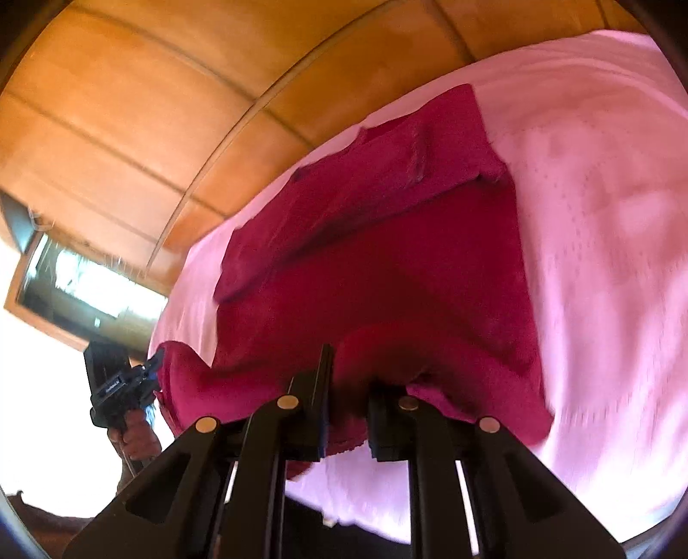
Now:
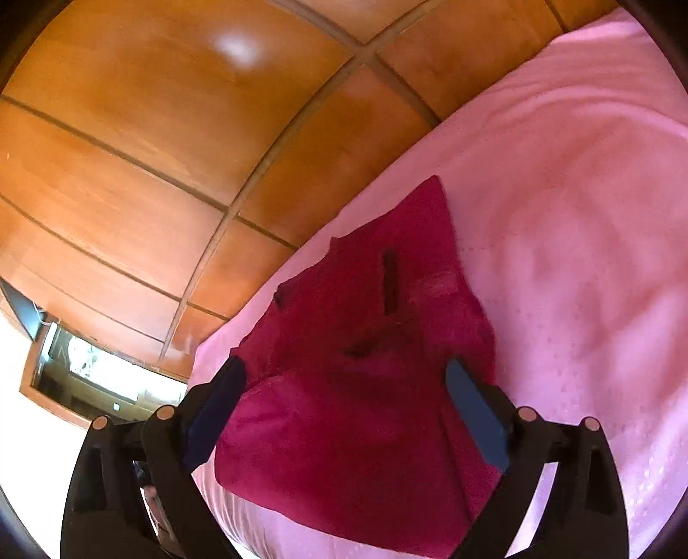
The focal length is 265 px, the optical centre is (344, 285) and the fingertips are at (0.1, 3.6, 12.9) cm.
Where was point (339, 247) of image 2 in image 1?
[368, 134]
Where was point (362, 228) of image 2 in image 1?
[394, 120]
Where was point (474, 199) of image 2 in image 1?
[500, 108]
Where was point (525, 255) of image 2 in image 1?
[544, 142]
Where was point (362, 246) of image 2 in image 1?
[395, 128]
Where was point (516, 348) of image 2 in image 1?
[534, 194]
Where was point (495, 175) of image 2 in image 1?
[520, 97]
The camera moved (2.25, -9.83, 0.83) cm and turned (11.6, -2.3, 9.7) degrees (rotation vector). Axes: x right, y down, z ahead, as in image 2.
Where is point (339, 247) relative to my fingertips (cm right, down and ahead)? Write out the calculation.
In image 1: (368, 134)
Lens distortion: too large to triangulate
Estimated depth ≈ 37.6 cm
Right of the camera = (x − centre x) × depth ÷ focal length = (339 − 344) × 37.6 ÷ 265 = -0.7 cm
Down from the camera = (y − centre y) × depth ÷ focal length = (247 − 285) × 37.6 ÷ 265 = -5.4 cm
Offset = (right, down, depth) − fingertips = (-0.7, -5.4, 37.6) − (0.1, 3.6, 12.9) = (-0.8, -9.0, 24.7) cm
Would closing now pinch that exact spot? no
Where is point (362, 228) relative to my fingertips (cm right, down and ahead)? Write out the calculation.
In image 1: (394, 120)
Lens distortion: too large to triangulate
Estimated depth ≈ 35.1 cm
Right of the camera ≈ 2.5 cm
Down from the camera ≈ -7.7 cm
Offset = (right, down, depth) − fingertips = (2.5, -7.7, 35.1) − (0.1, 3.6, 12.9) = (2.4, -11.3, 22.2) cm
Would closing now pinch that exact spot? no
